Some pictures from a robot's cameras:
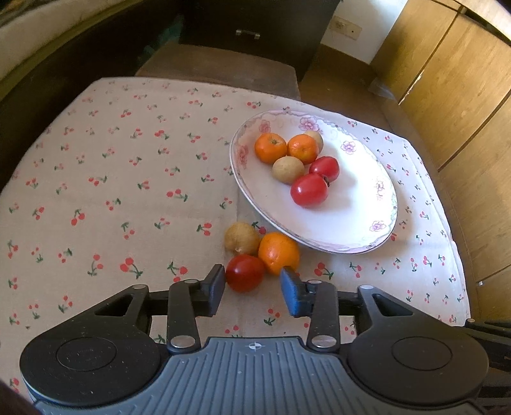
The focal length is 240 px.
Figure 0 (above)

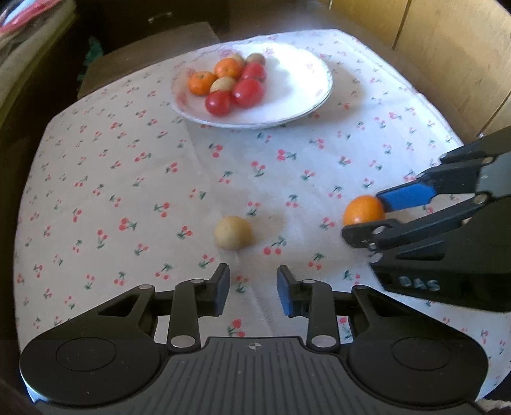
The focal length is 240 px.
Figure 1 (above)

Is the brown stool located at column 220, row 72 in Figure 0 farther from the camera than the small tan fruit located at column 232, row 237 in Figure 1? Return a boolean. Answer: True
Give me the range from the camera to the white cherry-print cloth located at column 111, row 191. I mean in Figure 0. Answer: 18.7 cm.
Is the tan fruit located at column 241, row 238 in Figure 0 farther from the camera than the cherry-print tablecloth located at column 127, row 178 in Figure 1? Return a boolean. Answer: False
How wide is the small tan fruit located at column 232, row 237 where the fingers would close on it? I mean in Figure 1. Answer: 3.0 cm.
